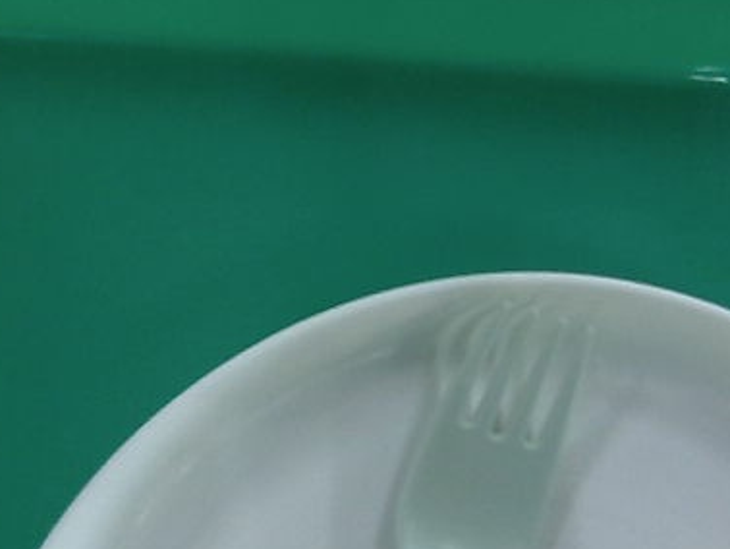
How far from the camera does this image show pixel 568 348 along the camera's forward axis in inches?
6.22

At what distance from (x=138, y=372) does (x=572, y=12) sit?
0.334 feet

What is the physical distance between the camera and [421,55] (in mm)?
168

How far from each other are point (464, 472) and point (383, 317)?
0.035 metres

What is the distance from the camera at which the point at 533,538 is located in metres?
0.162

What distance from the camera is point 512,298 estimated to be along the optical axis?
15.0cm

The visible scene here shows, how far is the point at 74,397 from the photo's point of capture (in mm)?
168

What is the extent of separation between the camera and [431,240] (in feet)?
0.559

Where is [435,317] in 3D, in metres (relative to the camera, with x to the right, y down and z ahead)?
(0.012, 0.007, 0.151)

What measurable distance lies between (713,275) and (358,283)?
0.225 ft

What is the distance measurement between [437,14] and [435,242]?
0.137 feet

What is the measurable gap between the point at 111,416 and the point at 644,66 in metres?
0.120

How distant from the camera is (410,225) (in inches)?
6.70

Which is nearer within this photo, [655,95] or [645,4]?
[645,4]

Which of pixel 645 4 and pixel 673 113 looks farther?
pixel 673 113

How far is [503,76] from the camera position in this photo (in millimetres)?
171

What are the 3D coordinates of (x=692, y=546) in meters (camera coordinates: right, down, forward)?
(0.060, 0.050, 0.162)

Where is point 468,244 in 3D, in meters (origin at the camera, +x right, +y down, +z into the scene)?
(0.020, -0.006, 0.170)

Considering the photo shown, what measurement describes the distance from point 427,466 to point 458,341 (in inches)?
0.95

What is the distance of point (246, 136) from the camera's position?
6.70 inches
